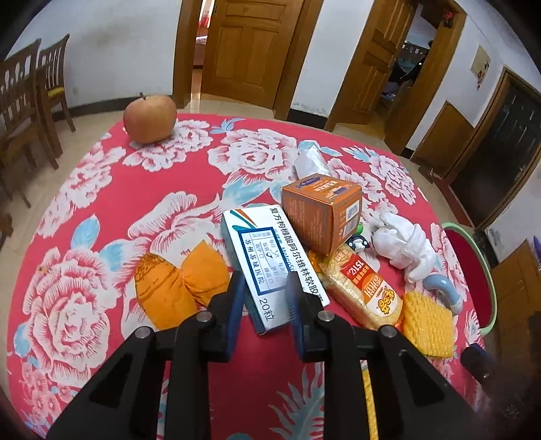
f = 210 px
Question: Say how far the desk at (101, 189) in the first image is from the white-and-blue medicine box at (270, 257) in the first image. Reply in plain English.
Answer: The Euclidean distance from the desk at (101, 189) in the first image to the white-and-blue medicine box at (270, 257) in the first image measures 19.0 centimeters.

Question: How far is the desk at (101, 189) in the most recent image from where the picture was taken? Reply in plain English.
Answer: Along the camera's viewing axis, the desk at (101, 189) in the most recent image is 16.6 centimeters out.

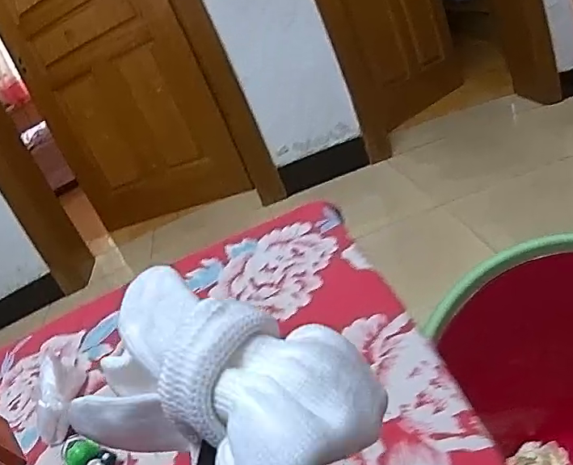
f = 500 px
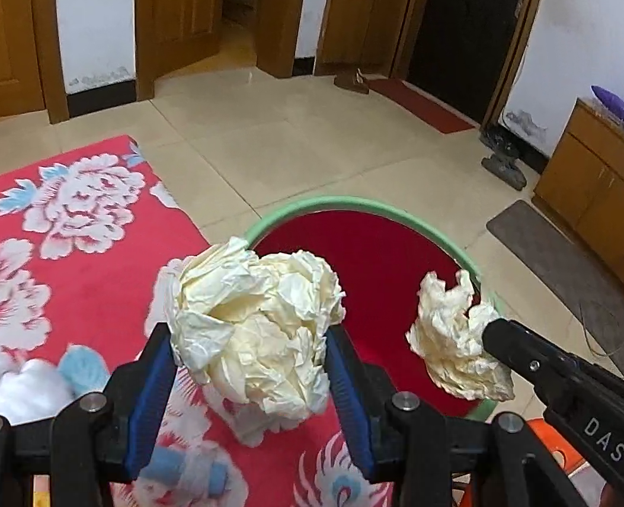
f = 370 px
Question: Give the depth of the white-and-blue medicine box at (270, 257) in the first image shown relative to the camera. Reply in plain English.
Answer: Along the camera's viewing axis, the white-and-blue medicine box at (270, 257) in the first image shown is 13.8 centimeters out.

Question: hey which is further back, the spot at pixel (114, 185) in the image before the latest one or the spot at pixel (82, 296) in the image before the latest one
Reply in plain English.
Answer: Between the spot at pixel (82, 296) in the image before the latest one and the spot at pixel (114, 185) in the image before the latest one, the one that lies farther from the camera is the spot at pixel (114, 185) in the image before the latest one.

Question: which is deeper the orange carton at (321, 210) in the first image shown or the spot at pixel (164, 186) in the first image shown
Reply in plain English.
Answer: Between the orange carton at (321, 210) in the first image shown and the spot at pixel (164, 186) in the first image shown, the one lying at greater depth is the spot at pixel (164, 186) in the first image shown.

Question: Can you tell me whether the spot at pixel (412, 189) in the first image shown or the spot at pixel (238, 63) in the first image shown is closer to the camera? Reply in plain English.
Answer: Of the spot at pixel (238, 63) in the first image shown and the spot at pixel (412, 189) in the first image shown, the one nearer the lens is the spot at pixel (412, 189) in the first image shown.

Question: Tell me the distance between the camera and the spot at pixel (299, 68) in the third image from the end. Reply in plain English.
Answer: Relative to the camera, the spot at pixel (299, 68) in the third image from the end sits at a depth of 126.2 centimeters.

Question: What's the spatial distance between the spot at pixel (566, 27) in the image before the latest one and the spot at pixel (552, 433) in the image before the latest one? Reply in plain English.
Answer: Measured point to point, the spot at pixel (566, 27) in the image before the latest one and the spot at pixel (552, 433) in the image before the latest one are 209.2 centimeters apart.

